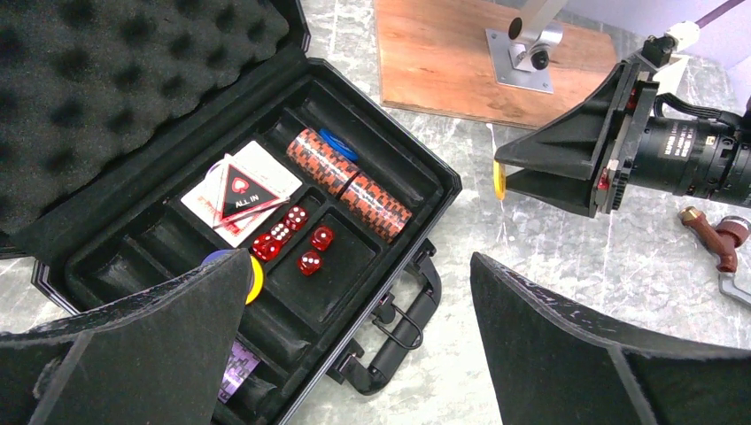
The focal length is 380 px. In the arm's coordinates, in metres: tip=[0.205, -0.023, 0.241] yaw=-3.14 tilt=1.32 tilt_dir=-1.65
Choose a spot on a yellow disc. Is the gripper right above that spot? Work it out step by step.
Yellow disc: pixel (499, 173)
Spot straight below the gripper: (290, 327)
Gap right in the picture: about 0.156 m
Gap up in the picture: about 0.128 m
Picture right, in the arm's axes = (cos(yaw), sin(yaw)) = (cos(-3.14), sin(-3.14)) = (-1.000, -0.002)
Picture up, in the arm's axes = (-sin(yaw), cos(yaw)) = (0.002, -1.000)
Move = gap right * picture right + gap up * picture up = 0.156 * (-1.000, -0.002) + 0.128 * (0.002, -1.000) = (-0.156, -0.128) m
Target = tip + move = (0.205, -0.023) + (-0.156, -0.128) = (0.049, -0.151) m
Distance to move = sqrt((-0.156)^2 + (-0.128)^2) = 0.202 m
Lined up (within 0.02 m)? 0.202 >= 0.02, so no
